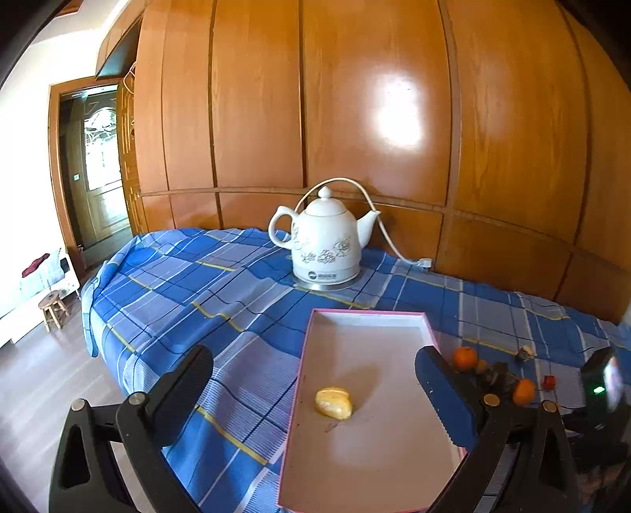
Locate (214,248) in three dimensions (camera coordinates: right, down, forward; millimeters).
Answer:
(-315, -86, 726)

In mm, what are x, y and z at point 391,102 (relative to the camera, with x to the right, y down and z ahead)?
(182, -404, 438)

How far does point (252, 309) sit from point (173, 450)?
28.8cm

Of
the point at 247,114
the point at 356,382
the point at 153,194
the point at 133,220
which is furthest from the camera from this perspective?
the point at 133,220

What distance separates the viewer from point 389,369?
12.28 inches

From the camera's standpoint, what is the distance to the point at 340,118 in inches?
20.27

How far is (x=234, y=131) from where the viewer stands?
2.192 feet

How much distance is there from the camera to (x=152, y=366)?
0.993ft

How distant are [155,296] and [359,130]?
63.6 centimetres

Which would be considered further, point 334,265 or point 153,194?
point 153,194

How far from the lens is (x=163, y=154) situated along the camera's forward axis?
88.1 centimetres

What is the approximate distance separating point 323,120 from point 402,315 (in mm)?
507

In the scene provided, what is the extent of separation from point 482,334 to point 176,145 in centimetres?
120.9

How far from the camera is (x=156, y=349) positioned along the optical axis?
0.332m

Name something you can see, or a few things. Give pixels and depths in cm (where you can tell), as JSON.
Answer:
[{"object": "cloth", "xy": [189, 292], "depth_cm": 50.9}, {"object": "tray", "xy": [378, 446], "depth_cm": 21.3}, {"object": "small stool", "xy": [53, 307]}, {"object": "white kettle", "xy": [326, 242], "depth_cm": 45.8}]

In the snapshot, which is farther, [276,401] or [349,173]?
[349,173]

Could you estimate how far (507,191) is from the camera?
0.399m

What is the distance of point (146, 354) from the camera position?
0.316 meters
